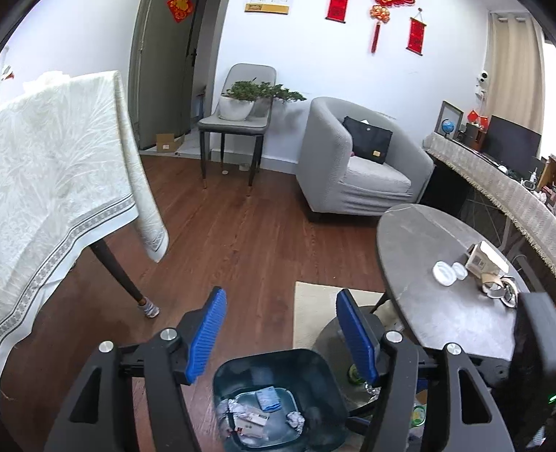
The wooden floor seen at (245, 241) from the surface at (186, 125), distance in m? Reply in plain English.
Around 2.052 m.
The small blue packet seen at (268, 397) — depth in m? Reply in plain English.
It's roughly 0.478 m from the lens.
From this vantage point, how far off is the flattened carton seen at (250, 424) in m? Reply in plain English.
Around 0.412 m.
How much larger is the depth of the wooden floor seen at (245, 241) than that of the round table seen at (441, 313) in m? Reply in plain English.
Around 0.839 m deeper.
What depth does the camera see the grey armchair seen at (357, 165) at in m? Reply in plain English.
The depth is 1.106 m.
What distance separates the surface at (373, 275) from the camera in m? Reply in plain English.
0.979 m from the camera.
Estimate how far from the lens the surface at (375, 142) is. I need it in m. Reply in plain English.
1.221 m.
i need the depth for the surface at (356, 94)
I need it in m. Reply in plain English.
Approximately 1.349 m.
